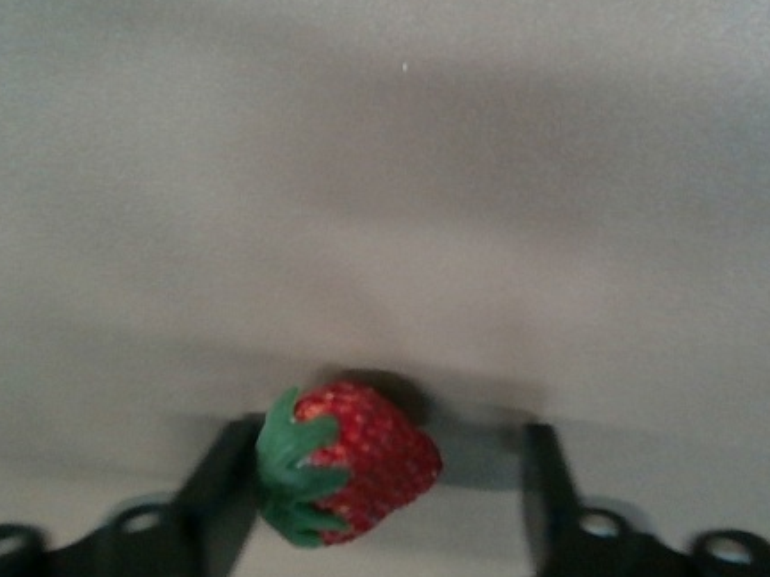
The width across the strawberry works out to 1.2 inches.
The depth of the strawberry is 5.0 inches.
